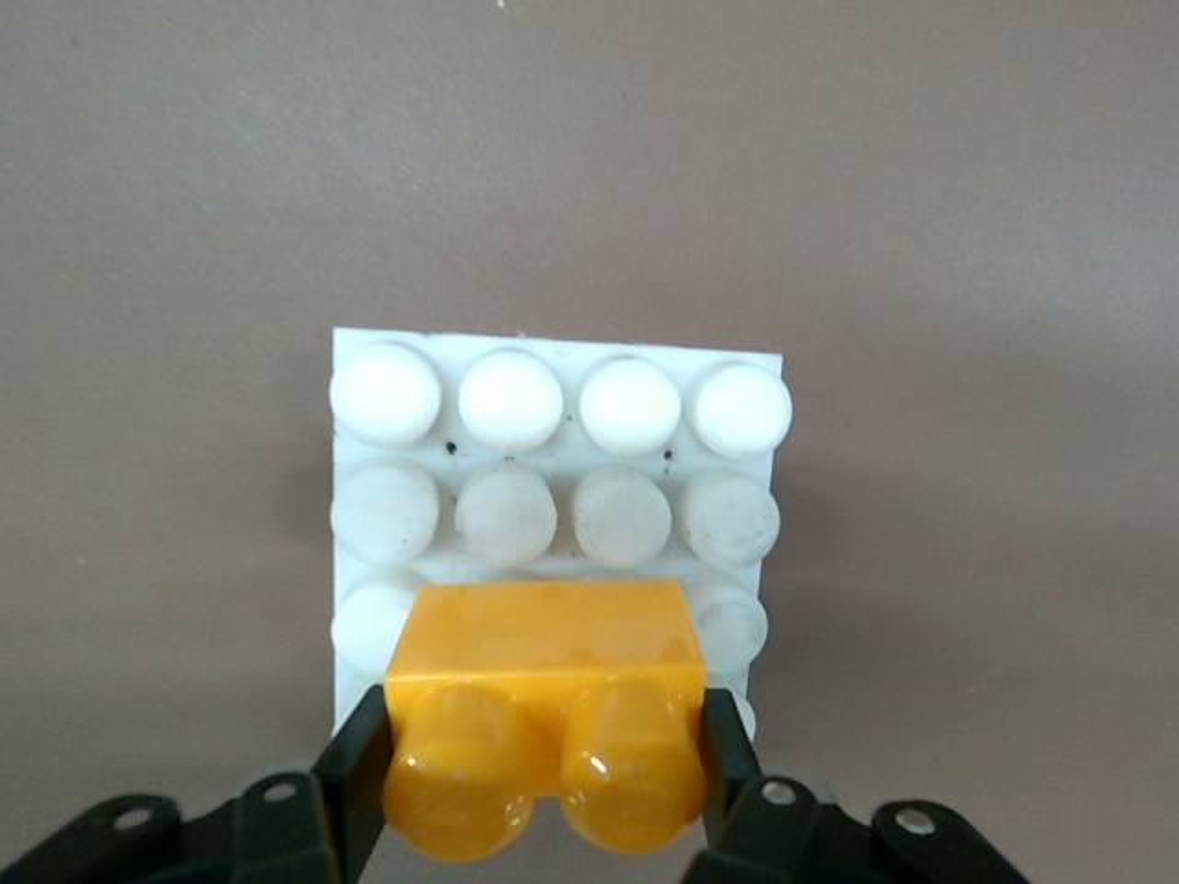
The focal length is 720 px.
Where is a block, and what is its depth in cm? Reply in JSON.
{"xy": [548, 708], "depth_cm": 13.8}
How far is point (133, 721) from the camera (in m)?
0.209
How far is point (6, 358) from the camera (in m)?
0.186
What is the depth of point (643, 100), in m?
0.199
